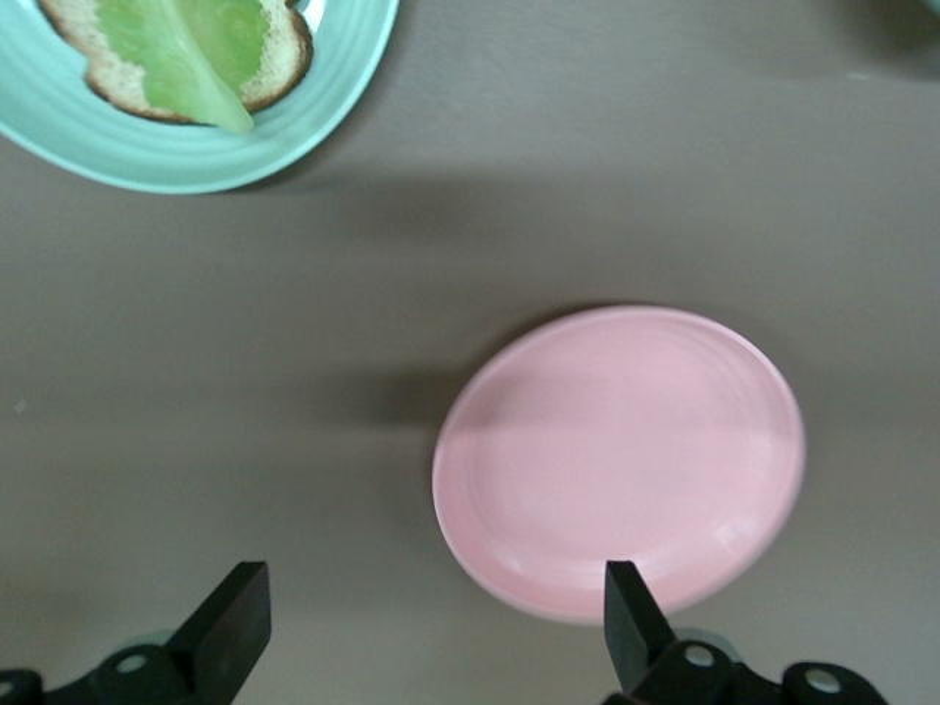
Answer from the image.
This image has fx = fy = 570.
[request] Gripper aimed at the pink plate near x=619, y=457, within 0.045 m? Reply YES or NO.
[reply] NO
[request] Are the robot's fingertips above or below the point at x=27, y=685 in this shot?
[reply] above
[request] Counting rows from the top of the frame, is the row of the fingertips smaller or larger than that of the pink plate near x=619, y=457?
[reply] larger
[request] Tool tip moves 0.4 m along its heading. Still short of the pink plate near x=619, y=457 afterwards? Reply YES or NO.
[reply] NO
